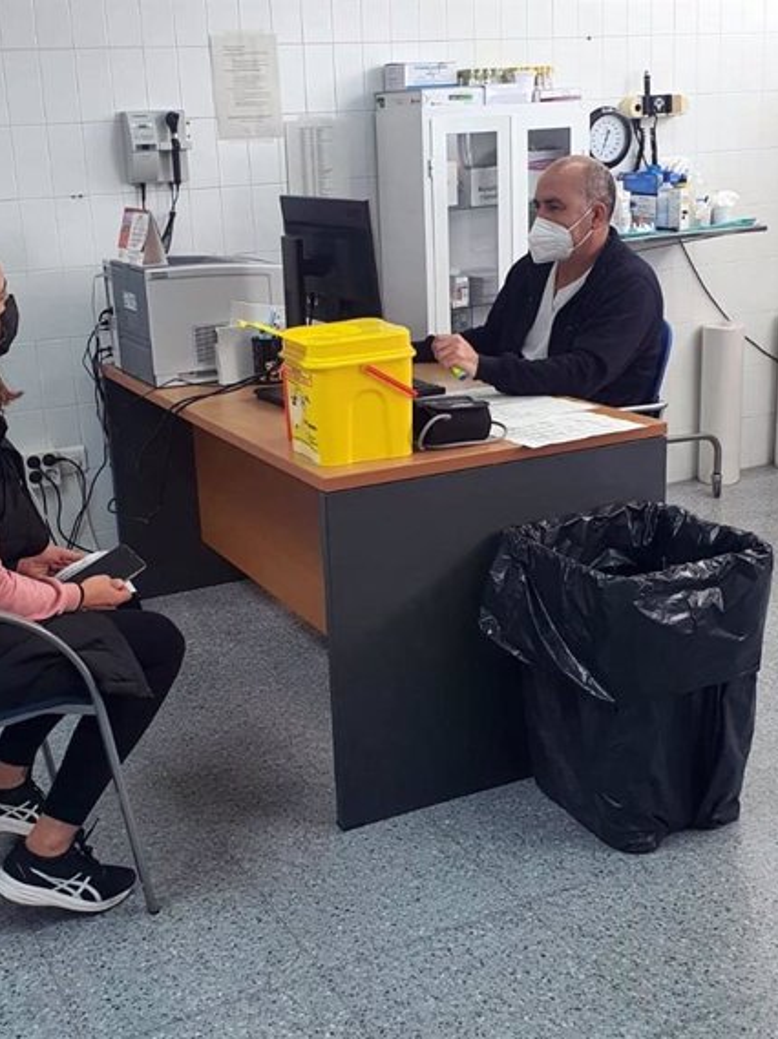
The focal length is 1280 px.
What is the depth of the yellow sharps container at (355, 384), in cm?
242.2
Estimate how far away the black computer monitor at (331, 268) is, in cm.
308.8
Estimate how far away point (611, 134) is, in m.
4.441
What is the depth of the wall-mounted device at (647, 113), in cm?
444.9
